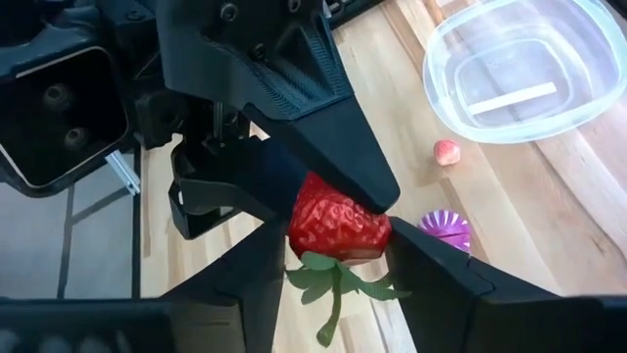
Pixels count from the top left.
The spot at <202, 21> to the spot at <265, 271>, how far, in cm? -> 7.0 centimeters
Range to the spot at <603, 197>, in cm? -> 29.8 centimeters
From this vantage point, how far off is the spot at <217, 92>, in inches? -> 4.0 inches
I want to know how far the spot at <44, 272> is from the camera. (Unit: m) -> 1.725 meters
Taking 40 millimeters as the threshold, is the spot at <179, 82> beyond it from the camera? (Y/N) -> Y
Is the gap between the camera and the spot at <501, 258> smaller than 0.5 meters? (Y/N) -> Y
